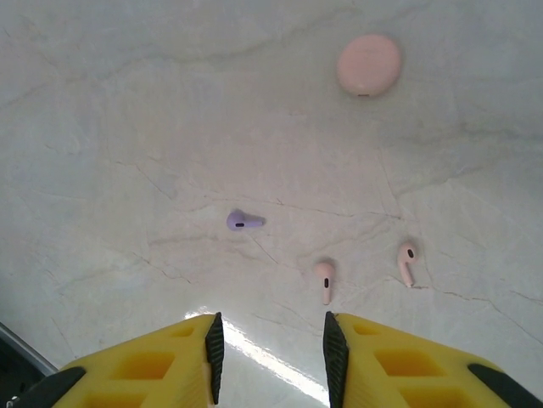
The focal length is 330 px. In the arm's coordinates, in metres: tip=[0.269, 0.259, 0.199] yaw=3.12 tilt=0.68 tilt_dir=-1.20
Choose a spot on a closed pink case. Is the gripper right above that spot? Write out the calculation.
Closed pink case: at (368, 65)
Going straight down, the gripper lands at: (340, 283)
Offset right in the image ~ 0.032 m
Offset up in the image ~ 0.168 m
Image right, in the arm's axes = (cos(yaw), sin(yaw)) = (cos(3.12), sin(3.12)) = (-1.000, 0.022)
Image up, in the arm's axes = (-sin(yaw), cos(yaw)) = (-0.022, -1.000)
Move = offset right * image right + offset up * image up = 0.032 * (-1.000, 0.022) + 0.168 * (-0.022, -1.000) = (-0.036, -0.167) m
Goal = tip + move = (0.269, 0.259) + (-0.036, -0.167) = (0.233, 0.092) m
Length of the move = sqrt((-0.036)**2 + (-0.167)**2) = 0.171 m
Lined up (within 0.02 m)? 0.171 >= 0.02, so no
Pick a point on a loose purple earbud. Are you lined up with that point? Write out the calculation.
Loose purple earbud: at (244, 221)
Going straight down, the gripper lands at: (340, 283)
Offset right in the image ~ -0.080 m
Offset up in the image ~ 0.052 m
Image right, in the arm's axes = (cos(yaw), sin(yaw)) = (cos(3.12), sin(3.12)) = (-1.000, 0.022)
Image up, in the arm's axes = (-sin(yaw), cos(yaw)) = (-0.022, -1.000)
Move = offset right * image right + offset up * image up = -0.080 * (-1.000, 0.022) + 0.052 * (-0.022, -1.000) = (0.079, -0.054) m
Goal = tip + move = (0.269, 0.259) + (0.079, -0.054) = (0.348, 0.205) m
Length of the move = sqrt(0.079**2 + (-0.054)**2) = 0.096 m
Lined up (within 0.02 m)? 0.096 >= 0.02, so no
